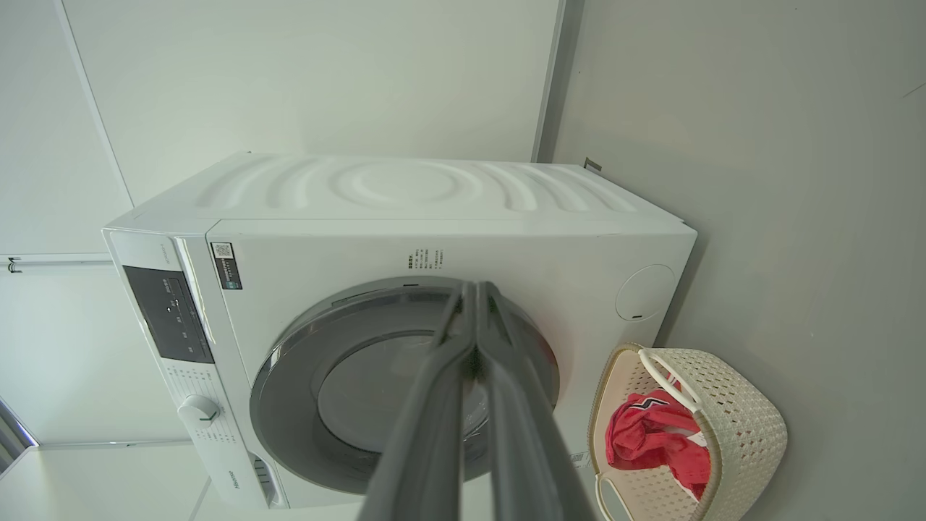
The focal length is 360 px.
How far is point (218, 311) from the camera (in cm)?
46.5
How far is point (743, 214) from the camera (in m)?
0.510
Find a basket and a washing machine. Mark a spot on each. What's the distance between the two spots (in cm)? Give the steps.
Basket: at (738, 417), depth: about 41.5 cm
Washing machine: at (294, 261), depth: about 44.6 cm
Gap in the image plane: about 57.2 cm
Depth gap = 44.6 - 41.5 = 3.1 cm
Distance = sqrt(gap in the image plane^2 + depth gap^2) = sqrt(57.2^2 + 3.1^2) = 57.3 cm
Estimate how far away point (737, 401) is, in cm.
43.4
